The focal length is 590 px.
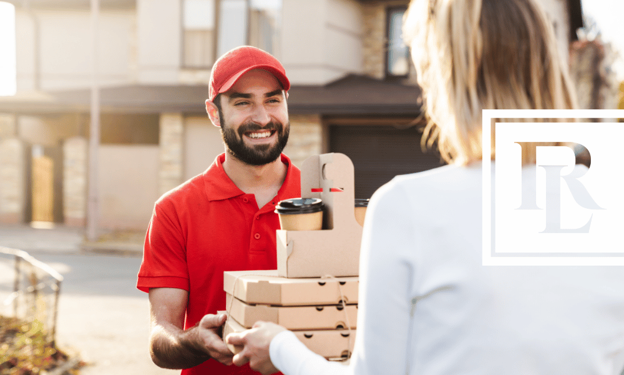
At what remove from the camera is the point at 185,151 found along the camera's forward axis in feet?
55.6

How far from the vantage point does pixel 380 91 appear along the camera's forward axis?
15.9 m

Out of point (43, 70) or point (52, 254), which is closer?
point (52, 254)

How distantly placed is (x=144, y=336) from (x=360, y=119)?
1045 centimetres

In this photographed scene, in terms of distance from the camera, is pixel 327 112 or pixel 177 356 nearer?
pixel 177 356

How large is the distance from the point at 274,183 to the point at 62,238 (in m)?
14.9

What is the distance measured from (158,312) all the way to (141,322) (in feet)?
18.3

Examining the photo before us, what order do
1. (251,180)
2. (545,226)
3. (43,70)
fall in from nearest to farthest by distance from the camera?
(545,226)
(251,180)
(43,70)

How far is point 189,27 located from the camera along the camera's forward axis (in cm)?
1725

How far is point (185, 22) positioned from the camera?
17250 millimetres

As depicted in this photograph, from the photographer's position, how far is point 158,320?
7.93 ft

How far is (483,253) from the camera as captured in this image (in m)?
1.26

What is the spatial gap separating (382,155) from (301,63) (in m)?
3.45

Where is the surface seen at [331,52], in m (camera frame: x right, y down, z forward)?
(0.54, -3.84, 16.64)

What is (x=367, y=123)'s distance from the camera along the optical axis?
53.7ft

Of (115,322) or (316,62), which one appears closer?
(115,322)

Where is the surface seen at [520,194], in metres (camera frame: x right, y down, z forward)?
(0.48, 0.02, 1.34)

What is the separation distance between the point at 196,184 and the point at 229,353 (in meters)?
0.89

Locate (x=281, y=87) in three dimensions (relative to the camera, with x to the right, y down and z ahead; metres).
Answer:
(-0.14, -0.46, 2.72)

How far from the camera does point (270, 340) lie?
5.93 ft

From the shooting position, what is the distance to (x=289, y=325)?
1.93m

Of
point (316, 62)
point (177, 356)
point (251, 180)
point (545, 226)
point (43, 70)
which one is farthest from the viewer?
point (43, 70)

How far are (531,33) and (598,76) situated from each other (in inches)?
763
